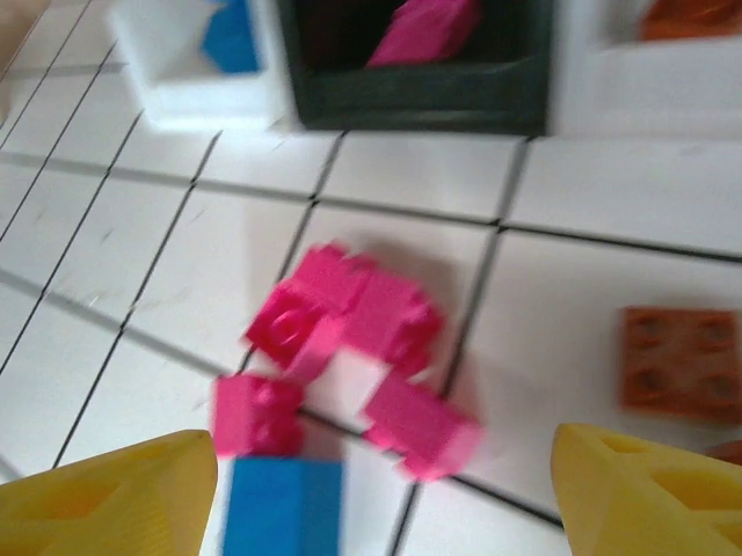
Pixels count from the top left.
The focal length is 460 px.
1. Which way, left or right in the camera's view, would the orange-brown brick seen at (681, 365) move if kicked on the side turned away from the blue brick seen at (284, 500)?
A) right
B) left
B
2. Listing them right to left as the camera sees them, which should I name first, the blue brick seen at (284, 500) or the pink brick seen at (419, 425)?
A) the blue brick
B) the pink brick
B
3. Sweeping your eyes left to right across the picture, which one do you see second, the orange-brown brick seen at (681, 365) or the pink brick seen at (419, 425)?
A) the orange-brown brick
B) the pink brick
A
